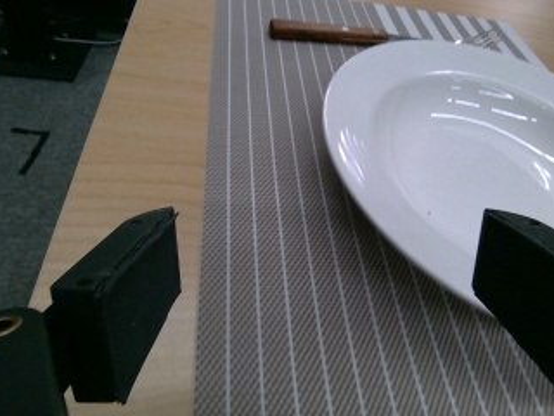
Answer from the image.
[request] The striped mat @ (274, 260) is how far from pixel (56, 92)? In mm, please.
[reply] 1275 millimeters
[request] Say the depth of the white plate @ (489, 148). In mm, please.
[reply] 234 millimeters
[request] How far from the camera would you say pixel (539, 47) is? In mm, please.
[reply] 360 millimeters
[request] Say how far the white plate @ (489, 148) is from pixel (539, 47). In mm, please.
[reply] 216 millimeters
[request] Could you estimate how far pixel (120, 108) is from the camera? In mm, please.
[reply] 227 millimeters
